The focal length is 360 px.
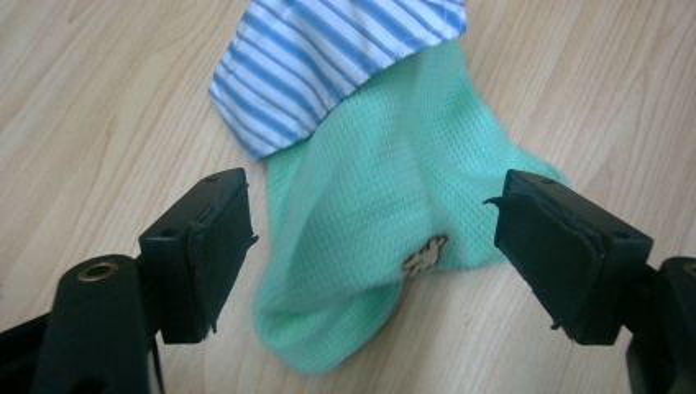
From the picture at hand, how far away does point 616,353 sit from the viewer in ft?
0.47

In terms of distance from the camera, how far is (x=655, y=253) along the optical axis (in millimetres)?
152

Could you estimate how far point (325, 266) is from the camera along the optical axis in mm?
123

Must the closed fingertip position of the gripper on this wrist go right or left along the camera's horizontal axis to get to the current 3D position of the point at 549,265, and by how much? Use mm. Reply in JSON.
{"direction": "right", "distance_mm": 36}

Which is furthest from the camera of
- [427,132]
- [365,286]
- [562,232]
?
[427,132]

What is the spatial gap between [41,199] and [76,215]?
22mm

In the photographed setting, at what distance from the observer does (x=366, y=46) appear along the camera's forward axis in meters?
0.12

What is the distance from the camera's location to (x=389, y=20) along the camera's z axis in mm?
119

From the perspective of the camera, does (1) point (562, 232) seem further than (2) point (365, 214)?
No

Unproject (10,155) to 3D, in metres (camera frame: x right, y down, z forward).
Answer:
(-0.179, -0.022, 0.188)

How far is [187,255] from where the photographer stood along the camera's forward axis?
2.70 inches

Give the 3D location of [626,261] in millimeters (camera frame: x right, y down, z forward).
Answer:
(52, 12, 65)

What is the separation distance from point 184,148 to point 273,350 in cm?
10.7

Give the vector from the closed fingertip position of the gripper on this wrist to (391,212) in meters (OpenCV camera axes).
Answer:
(0.005, 0.003, 0.013)

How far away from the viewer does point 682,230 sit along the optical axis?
15.3 centimetres

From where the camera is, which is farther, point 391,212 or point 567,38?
point 567,38

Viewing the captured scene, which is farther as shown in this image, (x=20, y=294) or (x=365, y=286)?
(x=20, y=294)

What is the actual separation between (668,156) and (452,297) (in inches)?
4.65

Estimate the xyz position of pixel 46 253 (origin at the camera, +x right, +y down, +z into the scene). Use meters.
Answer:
(-0.149, 0.028, 0.174)

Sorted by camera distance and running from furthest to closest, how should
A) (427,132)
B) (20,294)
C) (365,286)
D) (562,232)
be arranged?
(20,294), (427,132), (365,286), (562,232)

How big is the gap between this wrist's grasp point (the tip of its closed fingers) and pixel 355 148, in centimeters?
2.5

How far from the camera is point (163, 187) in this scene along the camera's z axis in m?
0.17

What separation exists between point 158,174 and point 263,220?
0.06m

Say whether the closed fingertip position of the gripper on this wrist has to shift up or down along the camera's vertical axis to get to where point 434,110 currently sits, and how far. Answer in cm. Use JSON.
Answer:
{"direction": "up", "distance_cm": 3.8}

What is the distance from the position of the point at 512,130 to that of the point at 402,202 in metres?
0.08

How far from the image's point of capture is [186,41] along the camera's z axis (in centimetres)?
19.2

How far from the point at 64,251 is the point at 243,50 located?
132 mm
